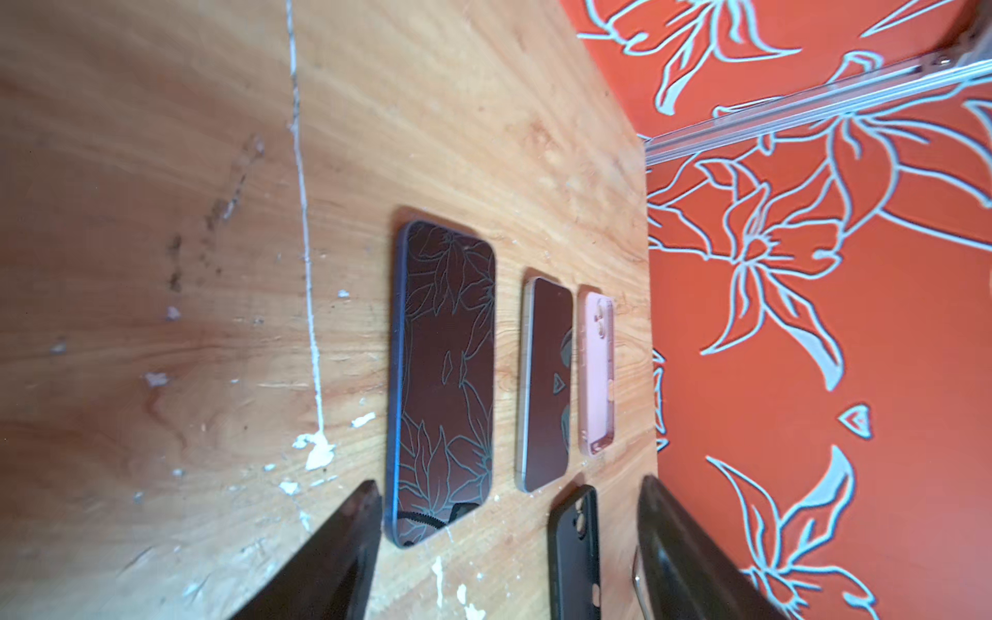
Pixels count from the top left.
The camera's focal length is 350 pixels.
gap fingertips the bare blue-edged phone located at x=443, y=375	9.6 cm
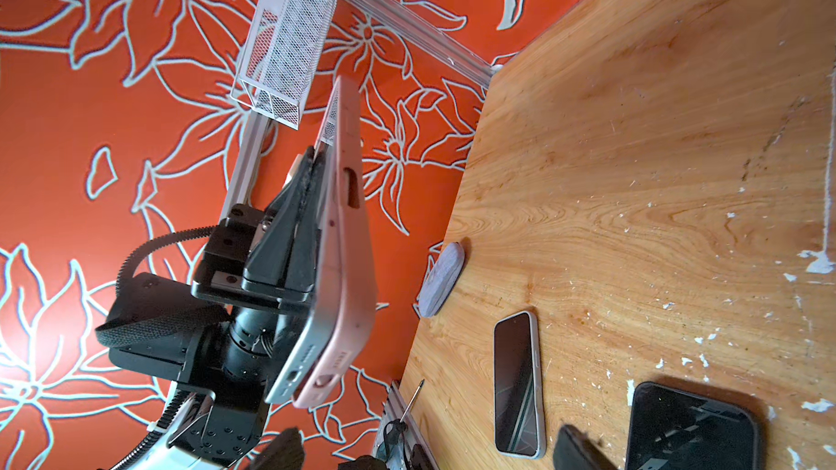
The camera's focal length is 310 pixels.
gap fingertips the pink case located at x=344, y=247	6.1 cm
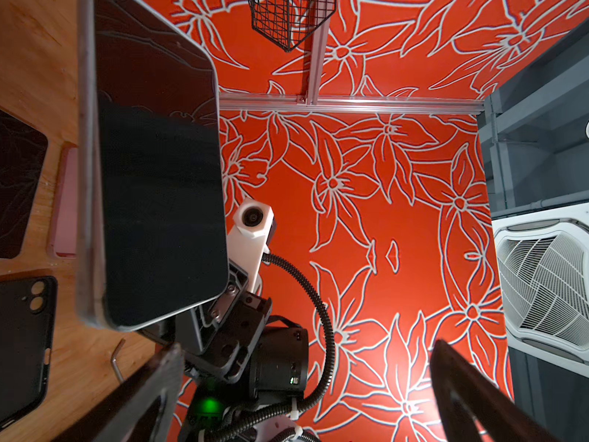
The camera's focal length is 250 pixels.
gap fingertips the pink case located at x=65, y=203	42.4 cm
